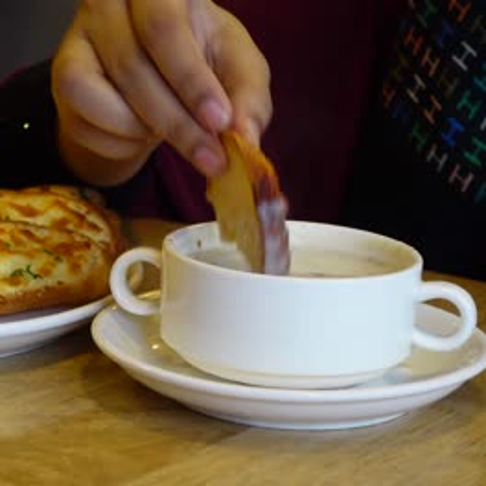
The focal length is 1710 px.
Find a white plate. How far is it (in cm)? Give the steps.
Pixel: (291, 404)
Endpoints: (104, 352), (475, 374)
Span in the image = √((475 − 104)² + (374 − 352)²) = 372 px
Real span ≈ 15.1 cm
Depth = focal length × real span / span in the image = 1710 × 15.1 / 372 = 69.4 cm
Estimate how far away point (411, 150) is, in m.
1.062
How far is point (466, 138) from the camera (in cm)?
102.8
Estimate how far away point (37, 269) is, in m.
0.796
